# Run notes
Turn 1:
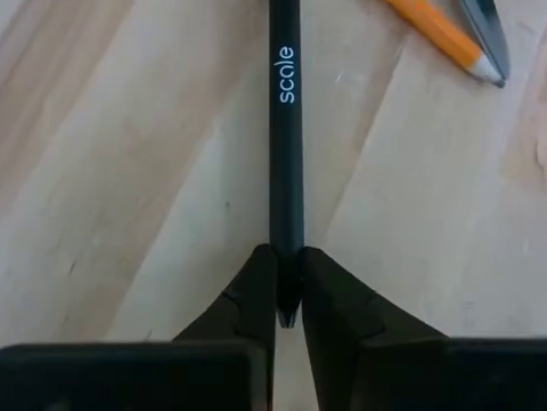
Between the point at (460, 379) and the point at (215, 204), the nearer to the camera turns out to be the point at (460, 379).
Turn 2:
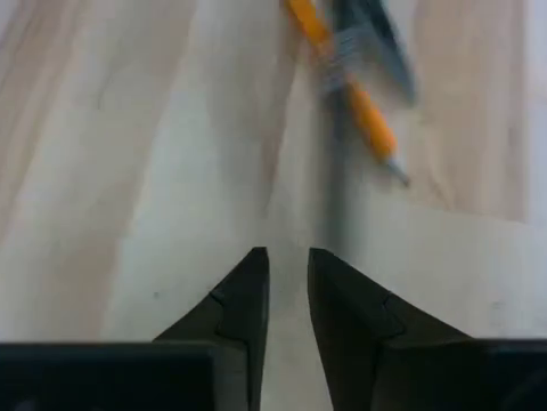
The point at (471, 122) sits 14 centimetres from the camera.
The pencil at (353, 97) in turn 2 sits 14 centimetres from the camera.
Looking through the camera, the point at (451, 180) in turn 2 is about 13 centimetres away.
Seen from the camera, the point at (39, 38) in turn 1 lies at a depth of 10 centimetres.
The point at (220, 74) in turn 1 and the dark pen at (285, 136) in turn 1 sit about 3 centimetres from each other.
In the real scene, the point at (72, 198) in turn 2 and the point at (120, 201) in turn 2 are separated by 2 centimetres, point to point.
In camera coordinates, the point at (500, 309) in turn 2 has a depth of 12 centimetres.
